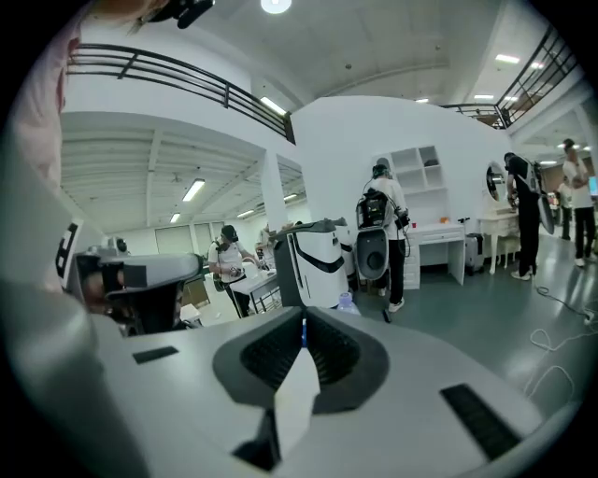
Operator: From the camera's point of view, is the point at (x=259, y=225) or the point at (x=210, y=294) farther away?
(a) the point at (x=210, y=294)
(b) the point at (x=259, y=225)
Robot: b
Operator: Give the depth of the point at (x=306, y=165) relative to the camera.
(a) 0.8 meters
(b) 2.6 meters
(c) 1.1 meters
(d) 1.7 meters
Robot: b
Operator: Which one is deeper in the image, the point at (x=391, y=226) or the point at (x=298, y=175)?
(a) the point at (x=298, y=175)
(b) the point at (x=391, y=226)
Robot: a
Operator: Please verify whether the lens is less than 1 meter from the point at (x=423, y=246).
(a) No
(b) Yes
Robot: a
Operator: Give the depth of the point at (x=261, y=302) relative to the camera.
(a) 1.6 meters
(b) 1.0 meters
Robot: a
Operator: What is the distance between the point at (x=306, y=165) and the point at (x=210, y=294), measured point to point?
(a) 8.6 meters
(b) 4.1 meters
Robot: b
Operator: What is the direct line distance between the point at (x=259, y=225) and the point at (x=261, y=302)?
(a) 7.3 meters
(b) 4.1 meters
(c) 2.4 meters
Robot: b
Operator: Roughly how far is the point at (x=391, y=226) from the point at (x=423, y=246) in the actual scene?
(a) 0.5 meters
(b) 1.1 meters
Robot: b
